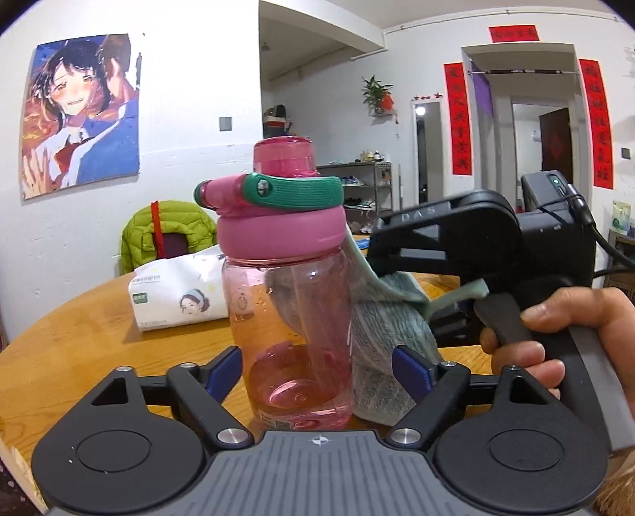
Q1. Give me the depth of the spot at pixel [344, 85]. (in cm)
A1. 281.4 centimetres

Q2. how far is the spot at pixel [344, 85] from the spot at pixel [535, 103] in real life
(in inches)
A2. 93.7 inches

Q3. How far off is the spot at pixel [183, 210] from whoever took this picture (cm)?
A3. 134.3 centimetres

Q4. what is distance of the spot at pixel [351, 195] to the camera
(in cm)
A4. 316.6 centimetres

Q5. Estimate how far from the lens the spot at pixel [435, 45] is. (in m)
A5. 1.976 metres

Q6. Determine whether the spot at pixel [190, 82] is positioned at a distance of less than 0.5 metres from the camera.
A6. No

